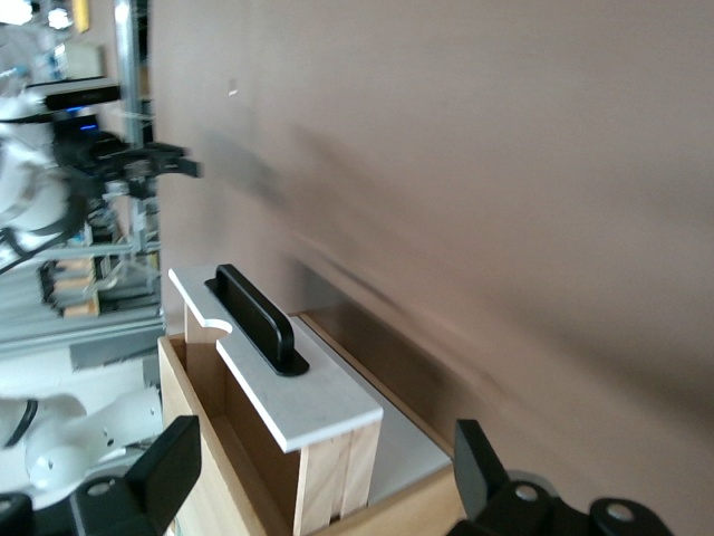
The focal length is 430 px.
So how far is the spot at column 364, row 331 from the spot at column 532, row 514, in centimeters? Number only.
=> 42.8
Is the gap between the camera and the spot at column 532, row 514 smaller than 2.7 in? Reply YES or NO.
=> NO
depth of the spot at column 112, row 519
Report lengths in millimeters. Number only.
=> 95
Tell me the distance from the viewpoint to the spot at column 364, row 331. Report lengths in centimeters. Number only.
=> 52.3
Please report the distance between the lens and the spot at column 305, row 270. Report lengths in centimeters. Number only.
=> 64.2
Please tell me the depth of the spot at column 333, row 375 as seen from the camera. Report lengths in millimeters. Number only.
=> 336
